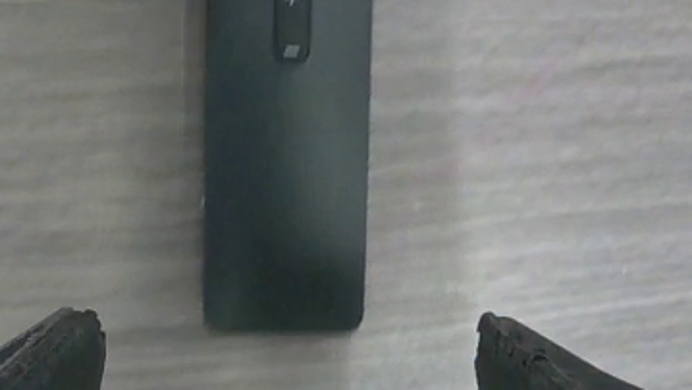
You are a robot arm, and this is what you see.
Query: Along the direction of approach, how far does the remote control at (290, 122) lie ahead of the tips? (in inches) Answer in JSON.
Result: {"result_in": 2.0}
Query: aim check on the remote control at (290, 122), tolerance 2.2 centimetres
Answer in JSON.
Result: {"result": true}
